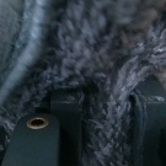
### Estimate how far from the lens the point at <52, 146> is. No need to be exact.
Approx. 6 cm.

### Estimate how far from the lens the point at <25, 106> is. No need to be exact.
Approx. 9 cm.

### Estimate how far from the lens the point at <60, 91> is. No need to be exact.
Approx. 8 cm.

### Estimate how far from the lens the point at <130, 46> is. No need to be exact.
Approx. 8 cm.

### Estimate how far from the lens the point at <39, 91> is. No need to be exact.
Approx. 9 cm.

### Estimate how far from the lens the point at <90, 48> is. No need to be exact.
Approx. 8 cm.

